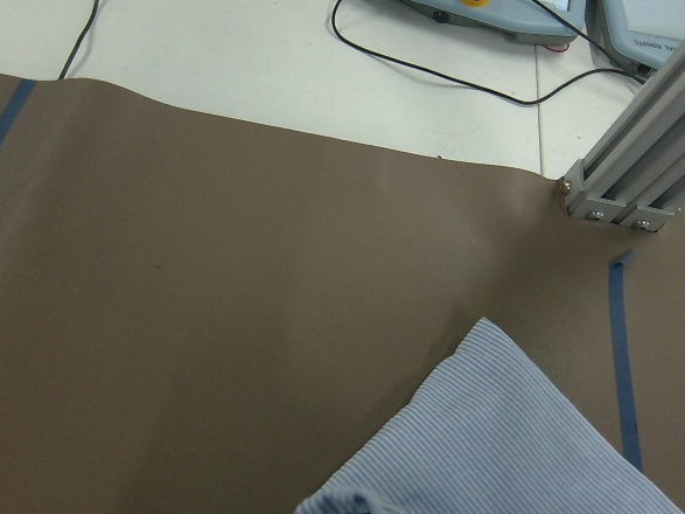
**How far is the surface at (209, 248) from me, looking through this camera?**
From the viewpoint of this photo, the surface at (209, 248) is 319 millimetres away.

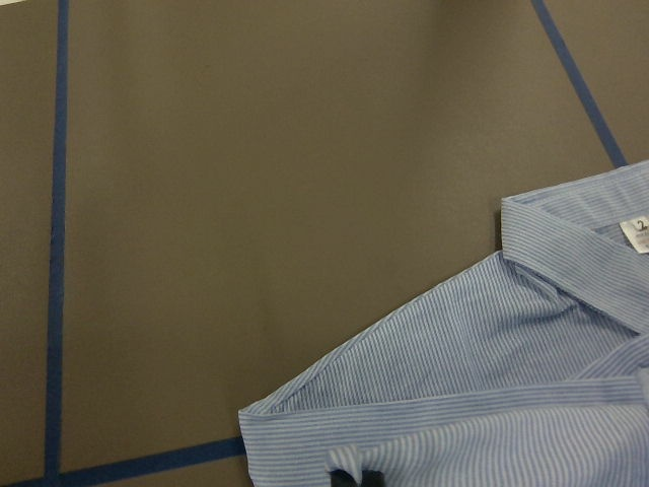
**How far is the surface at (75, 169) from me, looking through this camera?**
From the viewpoint of this photo, the surface at (75, 169) is 352 millimetres away.

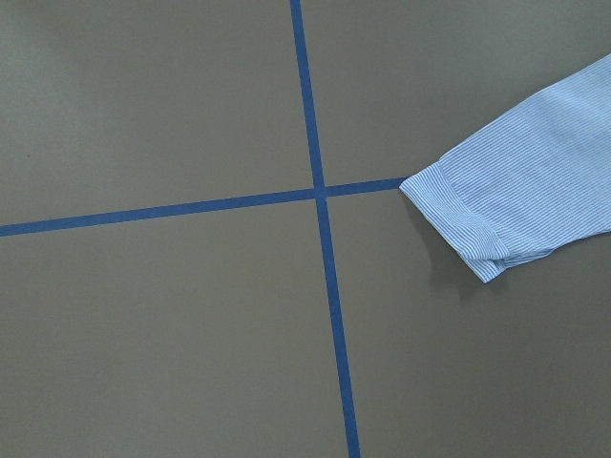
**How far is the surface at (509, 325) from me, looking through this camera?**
From the viewpoint of this photo, the surface at (509, 325) is 395 millimetres away.

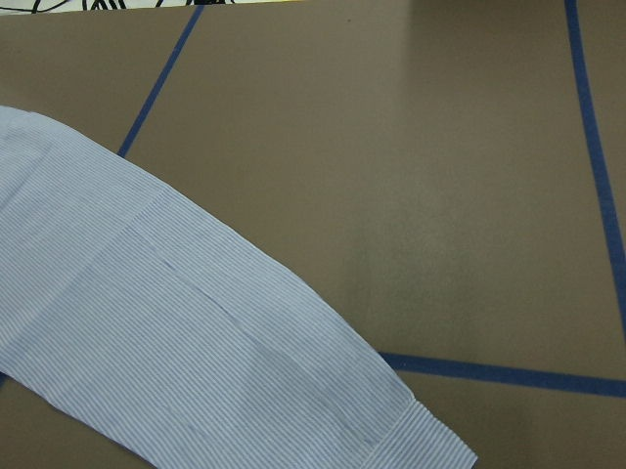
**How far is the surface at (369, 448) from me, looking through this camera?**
From the viewpoint of this photo, the surface at (369, 448) is 251 millimetres away.

